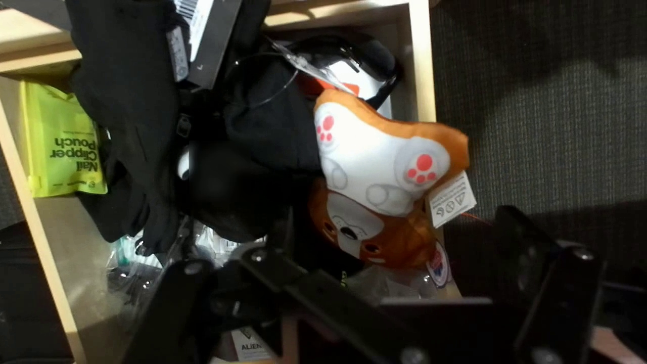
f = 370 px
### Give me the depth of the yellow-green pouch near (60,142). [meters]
Roughly 0.310 m.

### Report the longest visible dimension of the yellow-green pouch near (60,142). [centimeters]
Roughly 9.2 cm.

